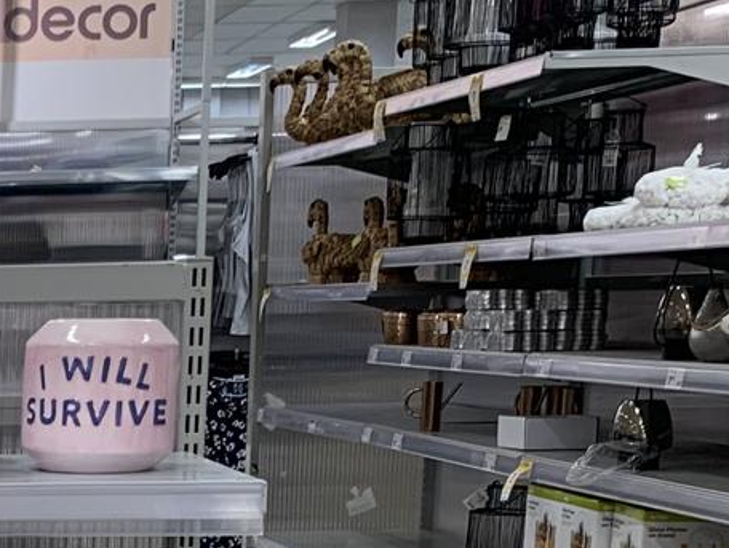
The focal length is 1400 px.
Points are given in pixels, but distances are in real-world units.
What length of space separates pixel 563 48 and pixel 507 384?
1.47 m

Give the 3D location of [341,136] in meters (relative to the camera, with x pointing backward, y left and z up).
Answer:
(-4.00, 0.07, 0.39)

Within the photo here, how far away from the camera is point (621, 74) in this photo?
3079 millimetres

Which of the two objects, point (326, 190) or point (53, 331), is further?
point (326, 190)

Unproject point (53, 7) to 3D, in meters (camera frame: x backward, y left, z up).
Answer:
(-3.52, 0.79, 0.68)

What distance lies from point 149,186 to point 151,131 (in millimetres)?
169

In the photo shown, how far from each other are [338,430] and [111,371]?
109 inches

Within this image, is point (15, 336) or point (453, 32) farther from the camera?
point (453, 32)

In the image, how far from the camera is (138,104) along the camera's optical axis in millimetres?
3442

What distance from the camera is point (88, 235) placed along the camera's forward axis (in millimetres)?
4442

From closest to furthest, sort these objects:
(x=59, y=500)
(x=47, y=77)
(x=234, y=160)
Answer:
(x=59, y=500), (x=47, y=77), (x=234, y=160)

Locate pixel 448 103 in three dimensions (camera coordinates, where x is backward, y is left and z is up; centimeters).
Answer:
(-332, -20, 40)

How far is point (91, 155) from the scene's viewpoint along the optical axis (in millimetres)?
4161

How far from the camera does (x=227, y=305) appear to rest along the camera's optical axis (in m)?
6.46

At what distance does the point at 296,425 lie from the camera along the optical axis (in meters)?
4.21

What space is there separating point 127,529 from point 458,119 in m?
2.61

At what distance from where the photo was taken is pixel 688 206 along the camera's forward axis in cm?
248

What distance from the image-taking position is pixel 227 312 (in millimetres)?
6458

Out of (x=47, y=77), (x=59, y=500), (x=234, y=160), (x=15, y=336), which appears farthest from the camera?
(x=234, y=160)

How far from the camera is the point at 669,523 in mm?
2532

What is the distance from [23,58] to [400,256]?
1.11m

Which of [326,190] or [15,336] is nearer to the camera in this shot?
[15,336]

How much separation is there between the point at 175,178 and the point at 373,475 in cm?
160
